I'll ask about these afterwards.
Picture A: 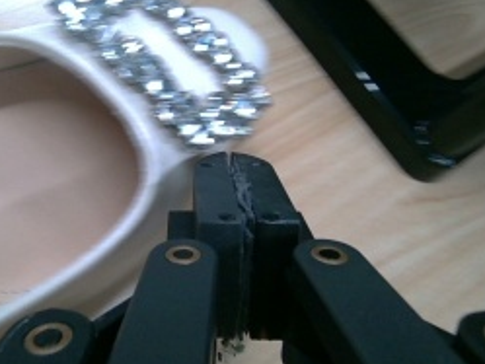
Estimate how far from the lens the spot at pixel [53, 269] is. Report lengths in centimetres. The spot at pixel [53, 269] sits about 10.8cm away.
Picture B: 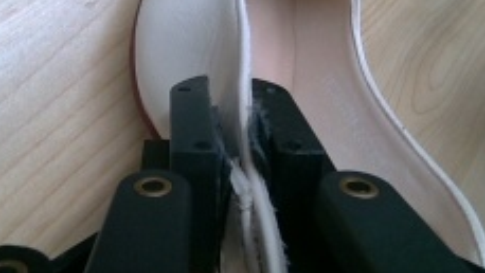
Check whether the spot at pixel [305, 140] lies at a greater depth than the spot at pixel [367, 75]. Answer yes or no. no
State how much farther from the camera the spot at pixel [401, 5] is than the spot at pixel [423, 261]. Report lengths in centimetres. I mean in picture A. Around 6.6cm deeper.
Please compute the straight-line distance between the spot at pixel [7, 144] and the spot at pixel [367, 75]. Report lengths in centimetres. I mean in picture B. That's roughly 11.2cm.
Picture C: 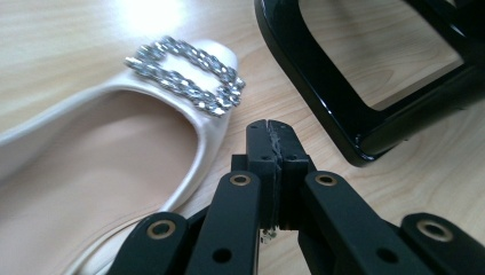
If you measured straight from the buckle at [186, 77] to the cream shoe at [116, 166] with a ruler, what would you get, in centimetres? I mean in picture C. ~6.5cm
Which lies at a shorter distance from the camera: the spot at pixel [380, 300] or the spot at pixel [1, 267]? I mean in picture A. the spot at pixel [380, 300]
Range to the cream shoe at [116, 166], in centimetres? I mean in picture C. I'd estimate 14.1cm.
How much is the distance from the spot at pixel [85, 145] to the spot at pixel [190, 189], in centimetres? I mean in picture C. That's roughly 6.6cm.
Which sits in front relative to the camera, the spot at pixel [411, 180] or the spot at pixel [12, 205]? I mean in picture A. The spot at pixel [12, 205].
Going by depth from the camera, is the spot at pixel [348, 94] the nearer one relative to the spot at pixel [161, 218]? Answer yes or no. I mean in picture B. no
